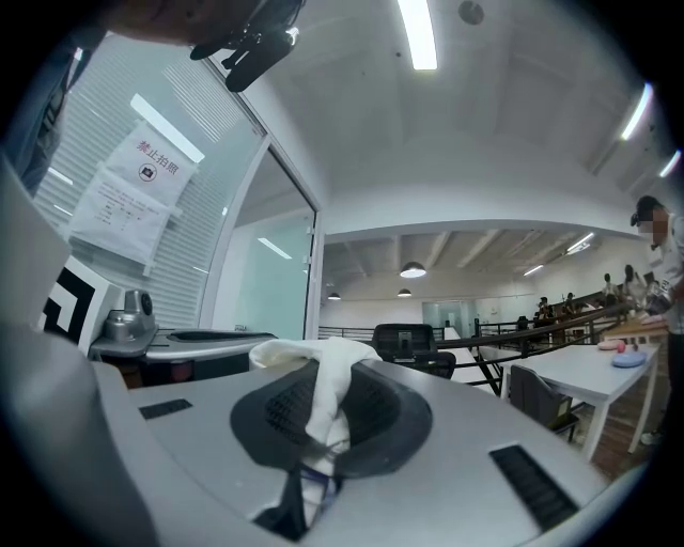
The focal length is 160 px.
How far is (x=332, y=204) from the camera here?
6.441ft

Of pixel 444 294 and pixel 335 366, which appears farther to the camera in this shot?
pixel 444 294

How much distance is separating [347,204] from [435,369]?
6.064 feet

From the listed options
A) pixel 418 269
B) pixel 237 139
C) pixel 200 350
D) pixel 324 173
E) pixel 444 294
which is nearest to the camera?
pixel 200 350

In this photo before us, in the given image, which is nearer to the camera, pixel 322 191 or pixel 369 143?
pixel 322 191

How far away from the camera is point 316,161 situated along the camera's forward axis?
163.7cm

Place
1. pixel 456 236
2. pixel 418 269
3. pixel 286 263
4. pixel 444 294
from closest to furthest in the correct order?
1. pixel 286 263
2. pixel 418 269
3. pixel 456 236
4. pixel 444 294

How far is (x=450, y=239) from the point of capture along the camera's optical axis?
13.425ft

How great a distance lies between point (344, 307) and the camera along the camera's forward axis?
598.2 cm

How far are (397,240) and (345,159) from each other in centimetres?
290.5

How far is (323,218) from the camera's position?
176.5 centimetres

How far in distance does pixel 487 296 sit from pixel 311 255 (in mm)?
6468

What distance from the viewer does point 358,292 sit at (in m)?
6.033

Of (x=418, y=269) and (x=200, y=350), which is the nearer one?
(x=200, y=350)

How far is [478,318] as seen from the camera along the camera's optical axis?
187.54 inches

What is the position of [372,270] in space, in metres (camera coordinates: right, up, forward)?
(1.206, 0.114, 6.131)

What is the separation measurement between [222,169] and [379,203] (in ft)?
5.164

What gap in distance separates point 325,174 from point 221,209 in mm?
1584

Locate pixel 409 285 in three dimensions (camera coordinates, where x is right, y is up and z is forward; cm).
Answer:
(248.1, -43.4, 555.8)

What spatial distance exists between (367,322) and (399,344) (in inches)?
202.69

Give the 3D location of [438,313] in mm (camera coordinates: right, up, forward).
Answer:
(3584, -1462, 5321)

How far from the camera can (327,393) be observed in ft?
0.278

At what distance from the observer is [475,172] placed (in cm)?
150.5
